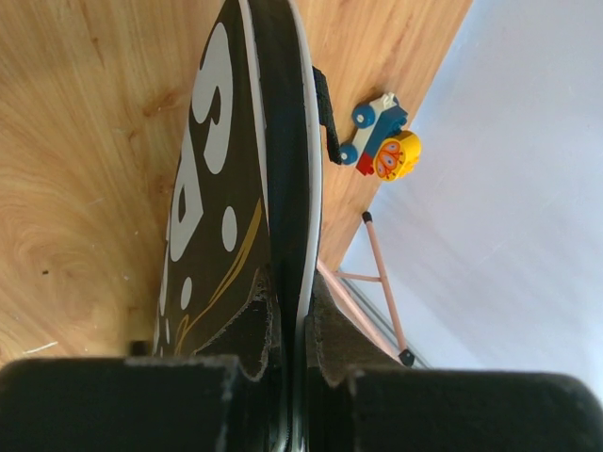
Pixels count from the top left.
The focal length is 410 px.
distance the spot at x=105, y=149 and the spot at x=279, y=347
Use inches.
9.8
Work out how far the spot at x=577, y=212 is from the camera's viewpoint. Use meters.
0.562
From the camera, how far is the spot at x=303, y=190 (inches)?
4.3
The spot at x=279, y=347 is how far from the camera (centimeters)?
8.3
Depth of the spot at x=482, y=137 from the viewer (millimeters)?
609
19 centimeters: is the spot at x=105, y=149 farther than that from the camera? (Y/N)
Y
